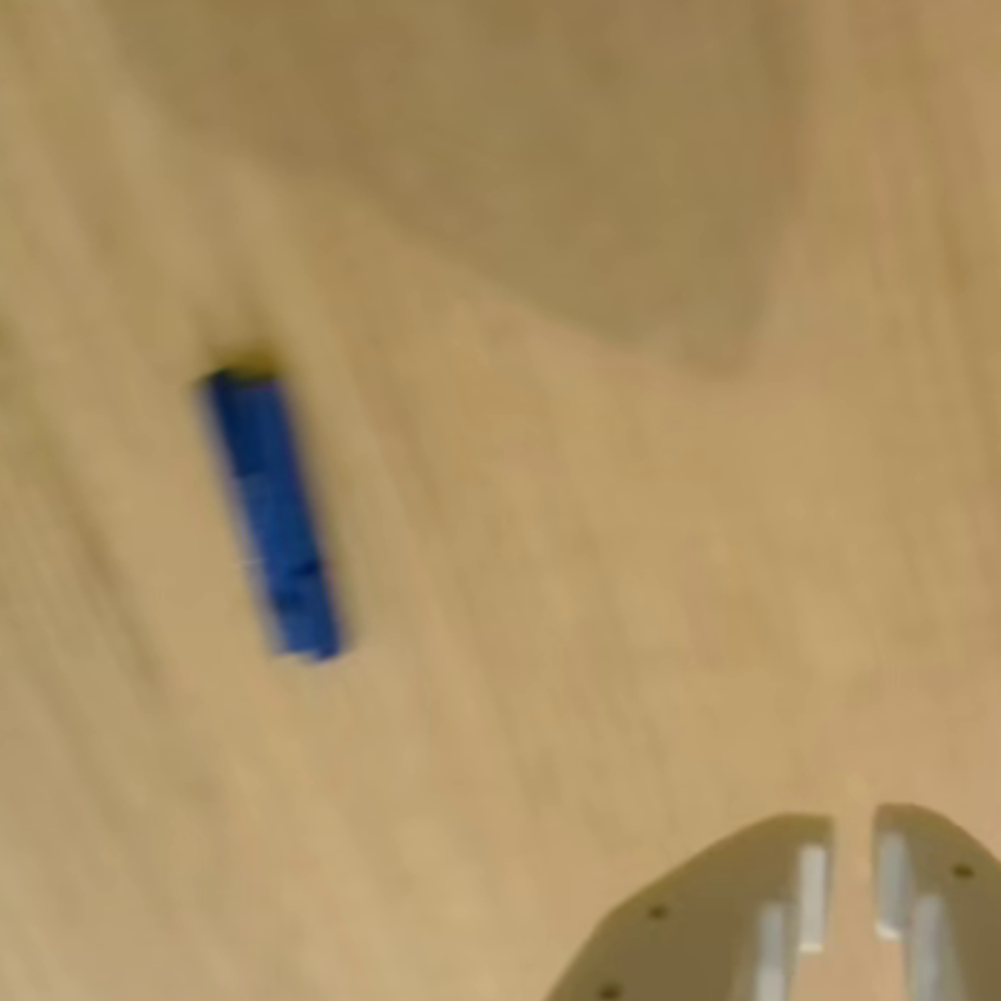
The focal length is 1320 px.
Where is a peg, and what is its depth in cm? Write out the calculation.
Pixel: (274, 510)
Endpoints: (243, 523), (313, 503)
Apparent span = sqrt((313 - 243)^2 + (523 - 503)^2) = 73 px
True span ≈ 1.2 cm
Distance from the camera = focal length * true span / apparent span = 1320 * 1.2 / 73 = 21.7 cm
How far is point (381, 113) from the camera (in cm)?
17.0
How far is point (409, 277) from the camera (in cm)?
18.1
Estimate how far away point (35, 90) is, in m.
0.183
